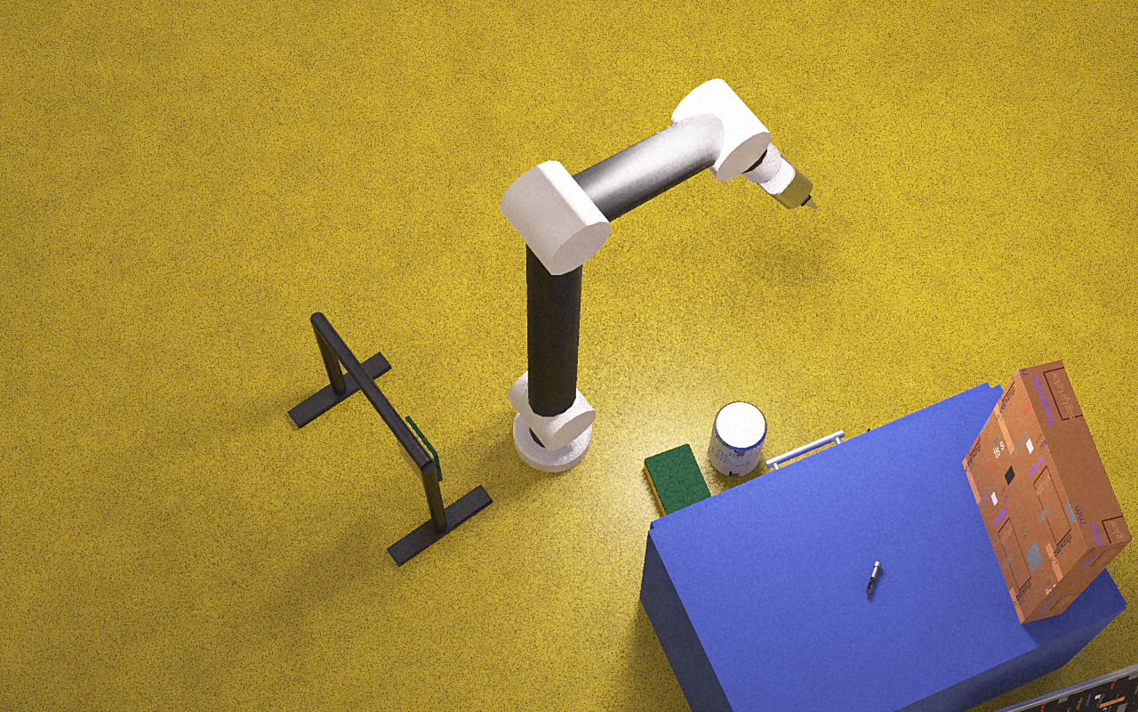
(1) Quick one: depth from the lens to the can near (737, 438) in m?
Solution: 2.36 metres
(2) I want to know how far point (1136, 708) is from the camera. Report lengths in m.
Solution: 2.22 metres
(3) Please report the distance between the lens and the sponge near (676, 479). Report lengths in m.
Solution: 2.42 metres
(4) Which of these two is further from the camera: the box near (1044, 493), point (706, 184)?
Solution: point (706, 184)
